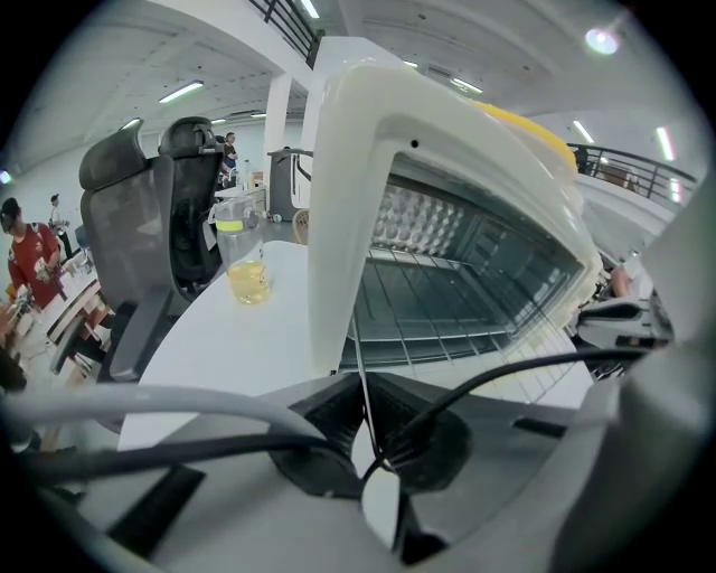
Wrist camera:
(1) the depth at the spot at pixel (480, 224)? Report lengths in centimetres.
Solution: about 31.7 cm
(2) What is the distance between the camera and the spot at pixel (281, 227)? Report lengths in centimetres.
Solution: about 227.4 cm
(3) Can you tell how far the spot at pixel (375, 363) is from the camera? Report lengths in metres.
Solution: about 0.210 m
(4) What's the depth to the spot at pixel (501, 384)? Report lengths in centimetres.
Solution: about 23.3 cm
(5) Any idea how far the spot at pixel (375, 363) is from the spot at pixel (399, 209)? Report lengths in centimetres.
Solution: about 27.3 cm
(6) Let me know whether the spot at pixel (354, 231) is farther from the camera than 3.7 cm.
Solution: yes
